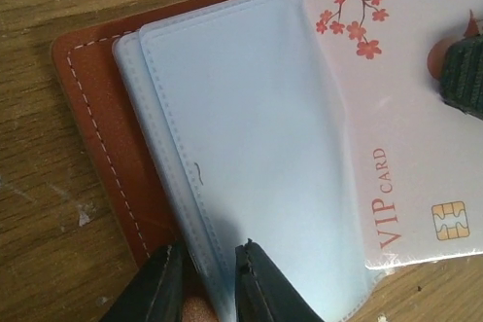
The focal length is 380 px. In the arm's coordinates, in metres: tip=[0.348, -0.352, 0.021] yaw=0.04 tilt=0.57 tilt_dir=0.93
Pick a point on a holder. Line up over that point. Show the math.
Holder: at (95, 128)
Spot straight below the gripper: (208, 267)
Error right in the picture ≈ -0.026 m
Error up in the picture ≈ 0.035 m
Picture right, in the arm's axes = (cos(yaw), sin(yaw)) = (cos(0.04), sin(0.04)) = (0.999, 0.040)
Picture up, in the arm's axes = (-sin(yaw), cos(yaw)) = (-0.040, 0.999)
Move = error right * picture right + error up * picture up = -0.026 * (0.999, 0.040) + 0.035 * (-0.040, 0.999) = (-0.027, 0.034) m
Goal = tip + move = (0.348, -0.352) + (-0.027, 0.034) = (0.321, -0.318) m
Distance to move = sqrt((-0.027)^2 + 0.034^2) = 0.043 m
Already lined up (within 0.02 m)? 0.043 >= 0.02, so no
